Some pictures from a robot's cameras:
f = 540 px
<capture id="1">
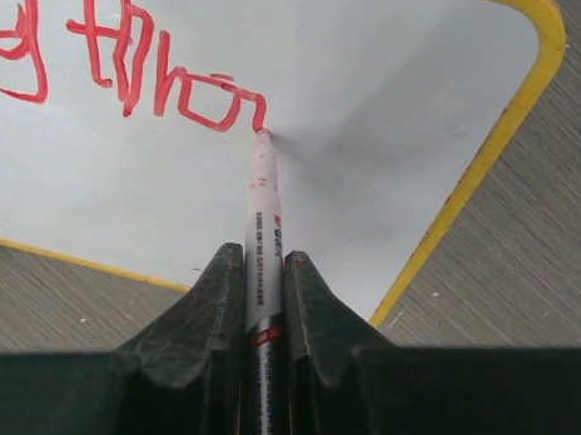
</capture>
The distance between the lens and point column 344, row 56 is 14 cm.
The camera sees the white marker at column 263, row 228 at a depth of 14 cm.
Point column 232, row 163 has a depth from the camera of 19 cm.
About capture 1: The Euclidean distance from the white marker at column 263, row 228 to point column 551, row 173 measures 22 cm.
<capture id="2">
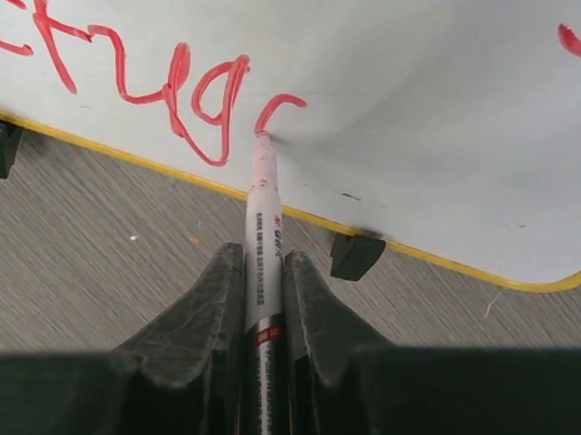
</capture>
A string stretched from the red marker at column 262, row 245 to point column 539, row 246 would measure 11 cm.
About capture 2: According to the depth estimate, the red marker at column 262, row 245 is 14 cm from the camera.
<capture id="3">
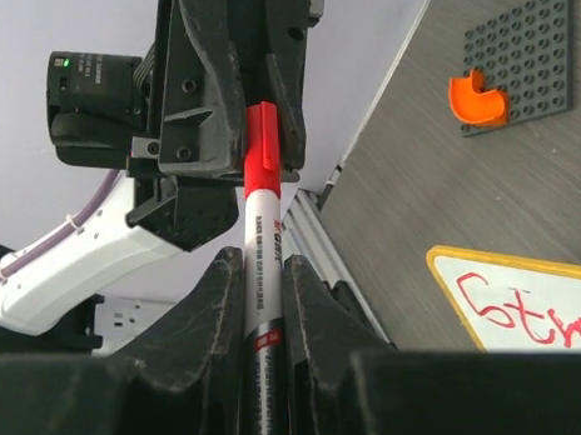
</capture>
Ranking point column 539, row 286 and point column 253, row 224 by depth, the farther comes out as point column 539, row 286.
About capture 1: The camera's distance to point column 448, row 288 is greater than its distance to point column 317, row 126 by 14 cm.
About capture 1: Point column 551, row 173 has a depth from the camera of 30 cm.
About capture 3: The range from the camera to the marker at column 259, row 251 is 14 cm.
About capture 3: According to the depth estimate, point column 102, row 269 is 42 cm from the camera.
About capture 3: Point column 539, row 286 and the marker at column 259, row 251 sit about 22 cm from each other.
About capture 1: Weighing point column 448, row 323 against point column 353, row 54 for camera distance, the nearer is point column 353, row 54.
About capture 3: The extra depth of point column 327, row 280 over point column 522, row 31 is 26 cm.
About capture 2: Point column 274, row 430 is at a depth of 10 cm.
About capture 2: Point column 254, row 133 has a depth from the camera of 18 cm.
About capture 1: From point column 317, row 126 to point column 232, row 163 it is 4 cm.
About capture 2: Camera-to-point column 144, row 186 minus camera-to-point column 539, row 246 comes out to 6 cm.
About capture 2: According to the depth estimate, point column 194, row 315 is 10 cm from the camera.
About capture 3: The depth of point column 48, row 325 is 47 cm.
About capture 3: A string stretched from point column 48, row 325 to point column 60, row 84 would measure 26 cm.
